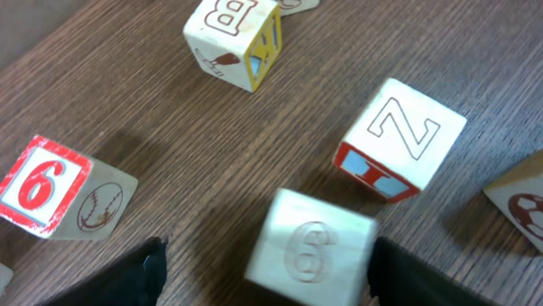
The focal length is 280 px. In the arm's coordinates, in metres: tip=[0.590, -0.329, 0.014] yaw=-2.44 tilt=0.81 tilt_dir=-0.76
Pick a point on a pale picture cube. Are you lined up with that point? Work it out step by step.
Pale picture cube: at (66, 194)
Where the gripper would land if lowered vertically: (269, 251)
Gap right in the picture ≈ -0.070 m
Gap up in the picture ≈ 0.018 m
Picture right, in the arm's axes = (cos(yaw), sin(yaw)) = (cos(-2.44), sin(-2.44)) = (-0.764, -0.645)
Picture up, in the arm's axes = (-sin(yaw), cos(yaw)) = (0.645, -0.764)
Move = gap right × picture right + gap up × picture up = -0.070 × (-0.764, -0.645) + 0.018 × (0.645, -0.764) = (0.065, 0.031) m
New position = tip + move = (0.590, -0.329) + (0.065, 0.031) = (0.655, -0.298) m
Length of the move = √(0.065² + 0.031²) = 0.072 m
Lined up (within 0.02 m)? 0.072 ≥ 0.02, so no
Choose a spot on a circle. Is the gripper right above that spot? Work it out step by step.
Circle: at (103, 202)
Where the gripper would land if lowered vertically: (269, 251)
Gap right in the picture ≈ -0.067 m
Gap up in the picture ≈ 0.017 m
Picture right, in the arm's axes = (cos(yaw), sin(yaw)) = (cos(-2.44), sin(-2.44)) = (-0.764, -0.645)
Picture up, in the arm's axes = (-sin(yaw), cos(yaw)) = (0.645, -0.764)
Move = gap right × picture right + gap up × picture up = -0.067 × (-0.764, -0.645) + 0.017 × (0.645, -0.764) = (0.062, 0.030) m
New position = tip + move = (0.590, -0.329) + (0.062, 0.030) = (0.652, -0.299) m
Length of the move = √(0.062² + 0.030²) = 0.069 m
Lined up (within 0.02 m)? 0.069 ≥ 0.02, so no
